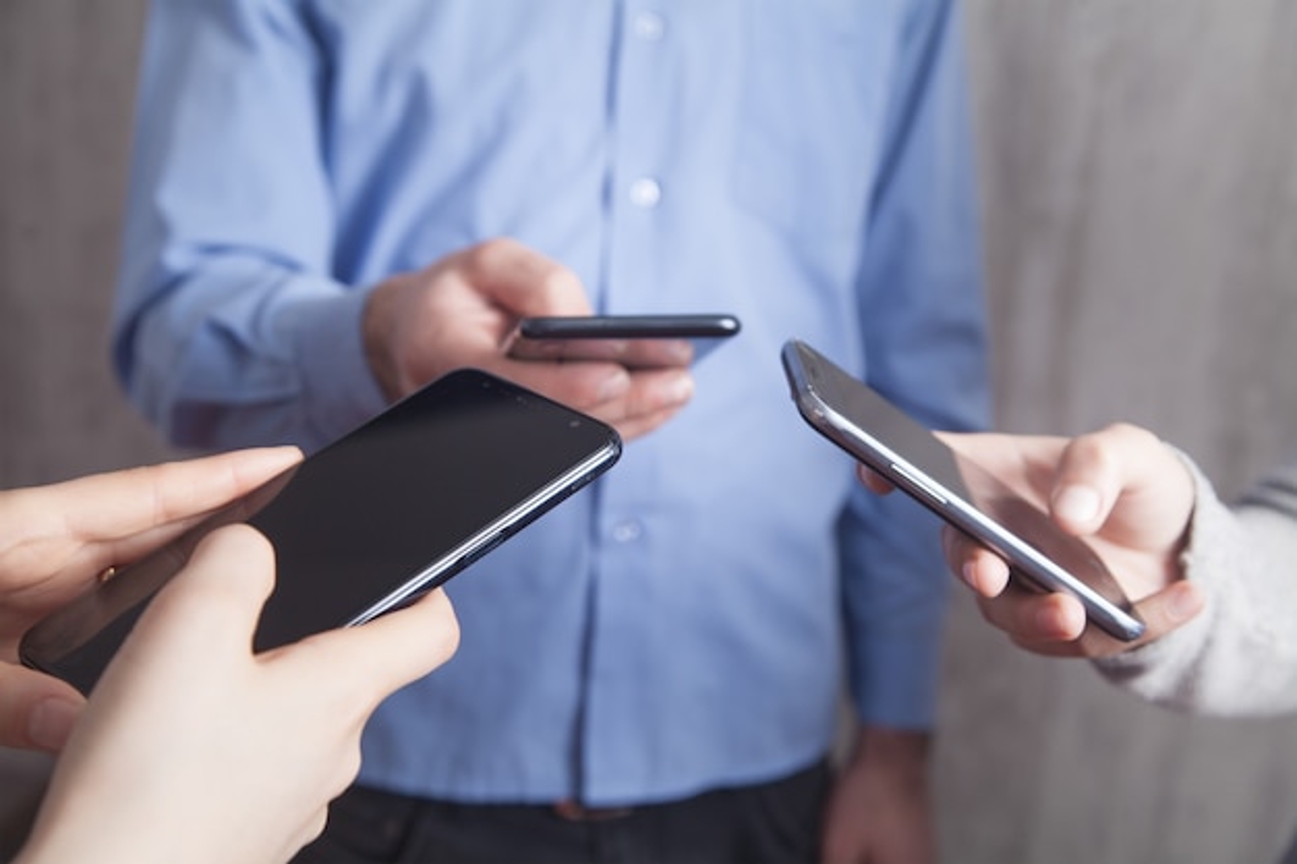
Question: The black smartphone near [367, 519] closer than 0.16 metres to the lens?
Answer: No

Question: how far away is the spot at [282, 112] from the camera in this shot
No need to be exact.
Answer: 0.46 metres

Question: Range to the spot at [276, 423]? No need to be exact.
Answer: 0.46 metres

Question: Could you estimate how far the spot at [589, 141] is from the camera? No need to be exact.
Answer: 0.46 metres

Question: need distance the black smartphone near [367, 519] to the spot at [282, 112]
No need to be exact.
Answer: 0.18 metres

